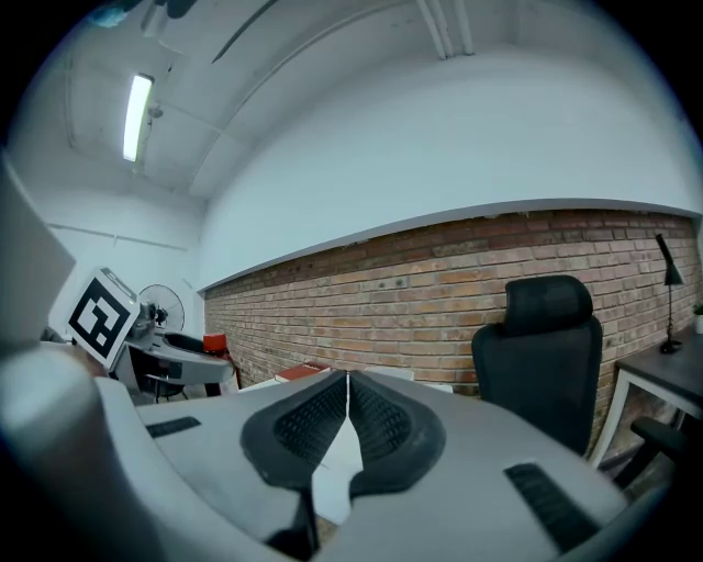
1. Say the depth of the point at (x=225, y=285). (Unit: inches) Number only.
64.1
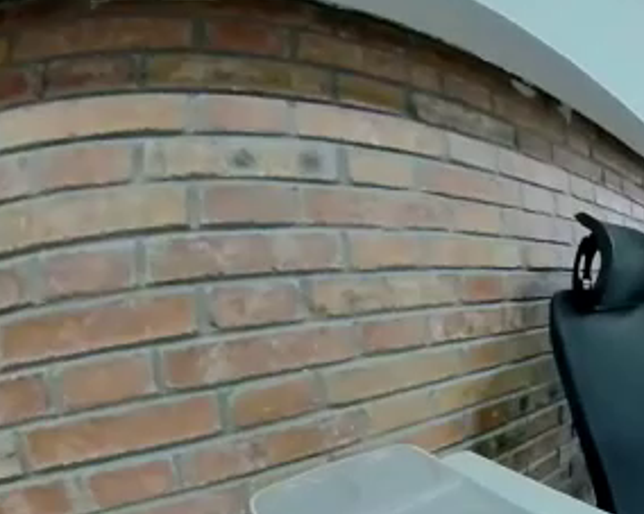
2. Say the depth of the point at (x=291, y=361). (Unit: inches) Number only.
16.1
